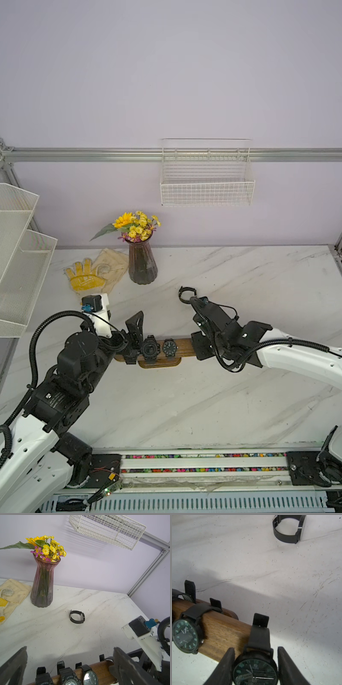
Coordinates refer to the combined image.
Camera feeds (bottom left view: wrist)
How should I move, left or right, to get my gripper in line with the loose watch at x=77, y=617? Answer: right
Where's the sport watches at x=68, y=678 relative to you, gripper frame, all three ways (cm)? Answer: left by 0.5; down by 14.9; forward by 4.9
Would moving the gripper 40 cm in its pointing direction leave it still before the loose watch at x=77, y=617? Write 1 for yes and 0 for no. Answer: 0
